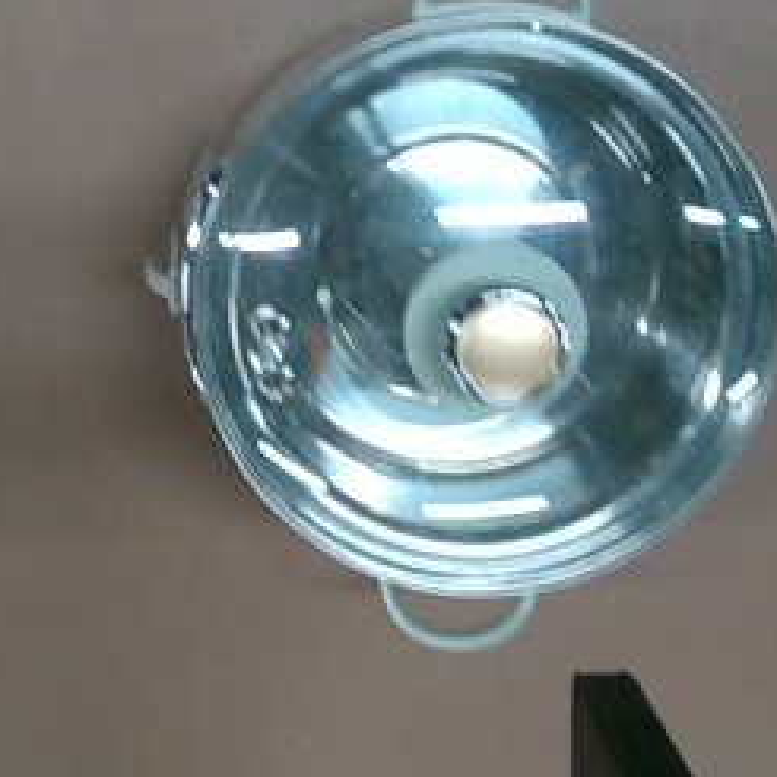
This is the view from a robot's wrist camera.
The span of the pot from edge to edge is 23.9 cm.
